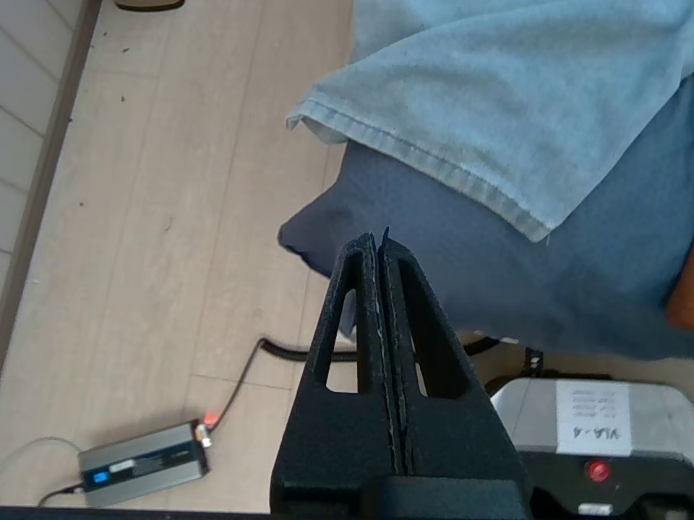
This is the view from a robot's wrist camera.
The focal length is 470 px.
What depth does the camera see the denim shorts near (500, 101) at?
35.2 centimeters
What's the end-to-end length of the grey power box near (142, 461)?
24.4 centimeters
Can you estimate how wide the grey power box near (142, 461) actually is?
11.0 centimeters
